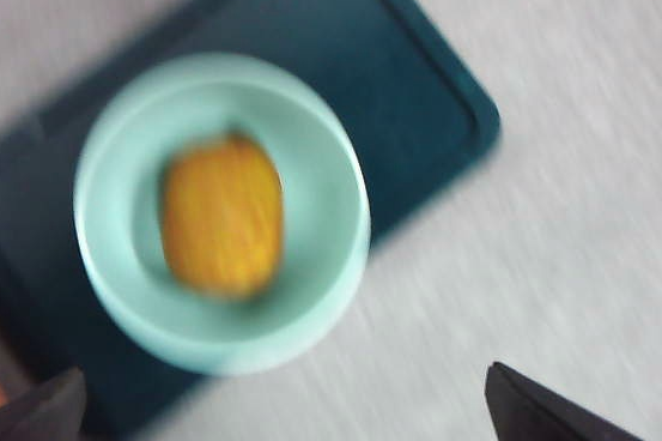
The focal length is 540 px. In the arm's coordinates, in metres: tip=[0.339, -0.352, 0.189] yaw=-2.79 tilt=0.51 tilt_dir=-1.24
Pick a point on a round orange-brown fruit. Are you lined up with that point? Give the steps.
Round orange-brown fruit: at (222, 195)
Where the gripper would land: (287, 353)
Error right in the picture ≈ -0.029 m
Error up in the picture ≈ 0.070 m
Picture right, in the arm's axes = (cos(yaw), sin(yaw)) = (cos(-2.79), sin(-2.79)) = (-0.939, -0.344)
Picture up, in the arm's axes = (-sin(yaw), cos(yaw)) = (0.344, -0.939)
Move = error right · picture right + error up · picture up = -0.029 · (-0.939, -0.344) + 0.070 · (0.344, -0.939) = (0.051, -0.056) m
New position = tip + move = (0.339, -0.352) + (0.051, -0.056) = (0.390, -0.408) m
Length of the move = √(0.051² + (-0.056)²) = 0.076 m
Lined up (within 0.02 m)? 0.076 ≥ 0.02, so no
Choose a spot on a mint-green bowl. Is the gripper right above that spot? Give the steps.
Mint-green bowl: at (202, 96)
Where the gripper would land: (287, 353)
Error right in the picture ≈ -0.038 m
Error up in the picture ≈ 0.117 m
Picture right, in the arm's axes = (cos(yaw), sin(yaw)) = (cos(-2.79), sin(-2.79)) = (-0.939, -0.344)
Picture up, in the arm's axes = (-sin(yaw), cos(yaw)) = (0.344, -0.939)
Move = error right · picture right + error up · picture up = -0.038 · (-0.939, -0.344) + 0.117 · (0.344, -0.939) = (0.076, -0.097) m
New position = tip + move = (0.339, -0.352) + (0.076, -0.097) = (0.415, -0.449) m
Length of the move = √(0.076² + (-0.097)²) = 0.123 m
Lined up (within 0.02 m)? 0.123 ≥ 0.02, so no
